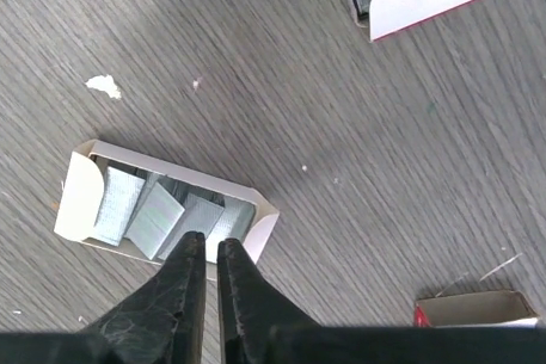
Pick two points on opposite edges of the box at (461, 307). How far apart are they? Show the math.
True size: about 4.1 cm
Opposite edges: (415, 307), (533, 309)
Size in pixels = sqrt((533 - 415)^2 + (309 - 307)^2) = 118 px
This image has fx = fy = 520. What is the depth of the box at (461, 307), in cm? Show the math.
Distance from the camera = focal length * true size / size in pixels = 520 * 4.1 / 118 = 18.1 cm
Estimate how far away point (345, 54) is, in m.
0.151
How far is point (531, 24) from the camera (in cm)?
14.8
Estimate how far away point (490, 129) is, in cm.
16.3
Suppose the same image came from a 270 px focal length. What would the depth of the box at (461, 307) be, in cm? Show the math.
Distance from the camera = focal length * true size / size in pixels = 270 * 4.1 / 118 = 9.4 cm
